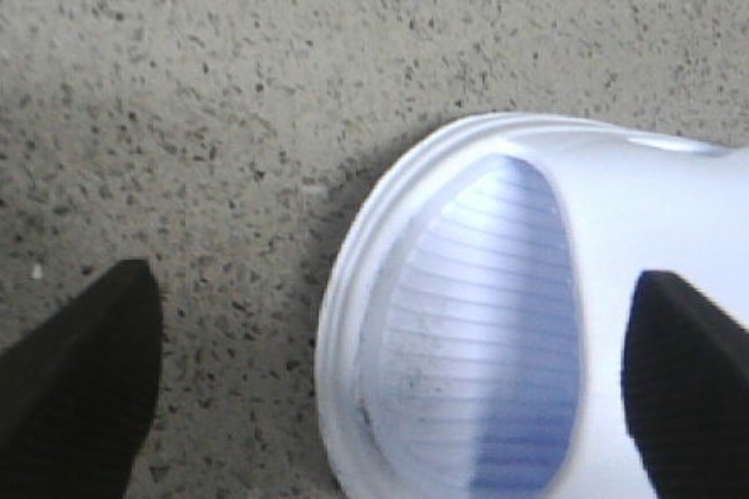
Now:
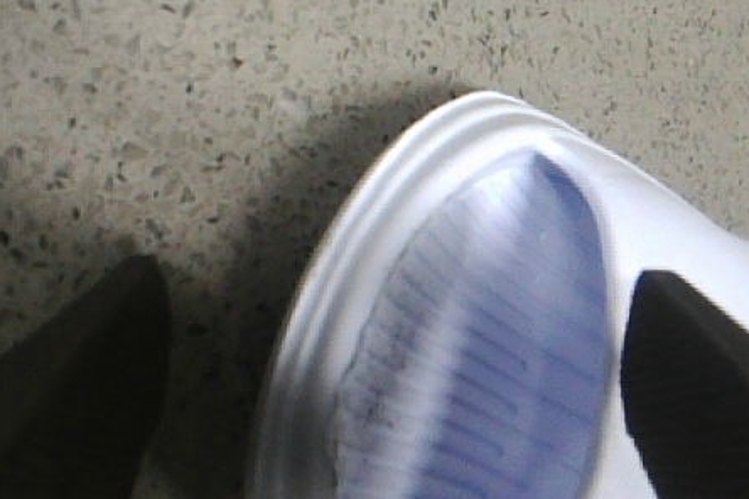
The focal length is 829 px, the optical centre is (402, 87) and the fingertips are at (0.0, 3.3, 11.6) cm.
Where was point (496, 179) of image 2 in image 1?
[475, 187]
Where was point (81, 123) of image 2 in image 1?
[165, 255]
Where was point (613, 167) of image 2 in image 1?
[576, 140]
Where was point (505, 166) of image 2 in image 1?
[478, 174]
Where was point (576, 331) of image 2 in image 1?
[557, 301]
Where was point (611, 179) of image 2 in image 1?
[568, 153]
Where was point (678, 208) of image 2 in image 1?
[644, 149]
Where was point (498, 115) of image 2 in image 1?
[462, 137]
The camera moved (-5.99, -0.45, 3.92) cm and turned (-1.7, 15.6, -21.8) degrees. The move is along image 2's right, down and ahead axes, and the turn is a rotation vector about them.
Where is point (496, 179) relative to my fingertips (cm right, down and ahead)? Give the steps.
Same point in image 1: (475, 187)
Lens distortion: small
Without the rotation = (475, 187) rotated by (1.7, -15.6, 21.8) degrees = (214, 141)
Shift in x = 214 − 496 = -282 px
Pixels from centre = 214 − 402 = -188 px
Depth = (focal length × move right − pixels from centre × move ahead) ÷ shift = (829 × (-5.99) − (-188) × 3.92) ÷ (-282) = (-4965.71 − (-736.96)) ÷ (-282) = -4228.75 ÷ (-282) = 15.0 cm
Right of the camera = (x − centre x) × depth ÷ focal length = (496 − 402) × 15.0 ÷ 829 = 1.7 cm
Down from the camera = (y − centre y) × depth ÷ focal length = (179 − 87) × 15.0 ÷ 829 = 1.7 cm
From the fingertips = (right, down, depth) − fingertips = (1.7, 1.7, 15.0) − (0.0, 3.3, 11.6) = (1.7, -1.6, 3.4) cm
Between the fingers? no
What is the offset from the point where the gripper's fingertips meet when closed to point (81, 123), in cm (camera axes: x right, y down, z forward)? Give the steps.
Same point in image 1: (165, 255)
Lens distortion: small
Without the rotation = (165, 255) rotated by (1.7, -15.6, 21.8) degrees = (-150, 92)
Shift in x = -150 − 81 = -231 px
Pixels from centre = -150 − 402 = -552 px
Depth = (focal length × move right − pixels from centre × move ahead) ÷ shift = (829 × (-5.99) − (-552) × 3.92) ÷ (-231) = (-4965.71 − (-2163.84)) ÷ (-231) = -2801.87 ÷ (-231) = 12.1 cm
Right of the camera = (x − centre x) × depth ÷ focal length = (81 − 402) × 12.1 ÷ 829 = -4.7 cm
Down from the camera = (y − centre y) × depth ÷ focal length = (123 − 87) × 12.1 ÷ 829 = 0.5 cm
From the fingertips = (right, down, depth) − fingertips = (-4.7, 0.5, 12.1) − (0.0, 3.3, 11.6) = (-4.7, -2.8, 0.5) cm
Between the fingers? no
